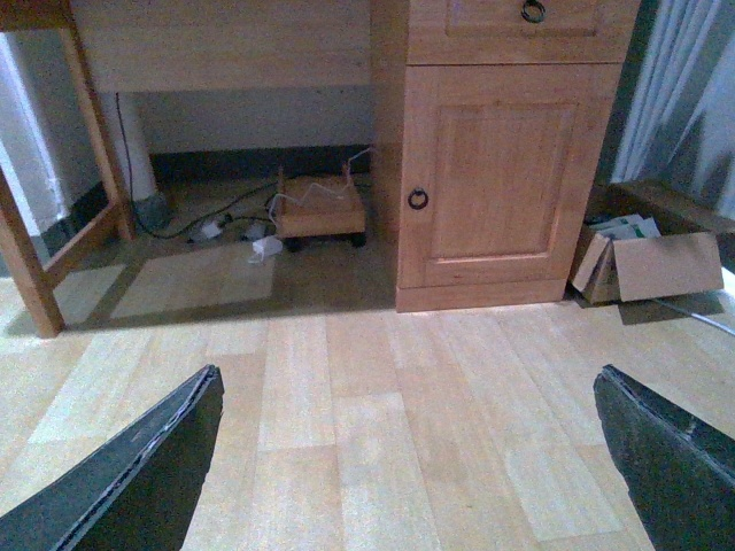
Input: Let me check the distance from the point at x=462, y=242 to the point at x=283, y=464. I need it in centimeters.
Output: Approx. 58.0 cm.
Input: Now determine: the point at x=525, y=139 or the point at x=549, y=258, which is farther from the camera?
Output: The point at x=549, y=258.
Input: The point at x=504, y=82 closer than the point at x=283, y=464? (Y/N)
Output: N.
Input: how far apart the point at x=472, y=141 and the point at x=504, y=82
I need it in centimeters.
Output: Approx. 11.9 cm.
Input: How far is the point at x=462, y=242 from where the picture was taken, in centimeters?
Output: Approx. 100.3 cm.
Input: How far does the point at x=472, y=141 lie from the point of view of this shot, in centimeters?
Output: Approx. 89.1 cm.
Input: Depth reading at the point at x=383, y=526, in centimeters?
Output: Approx. 62.7 cm.
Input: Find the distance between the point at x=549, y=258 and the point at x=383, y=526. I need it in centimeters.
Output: Approx. 70.0 cm.
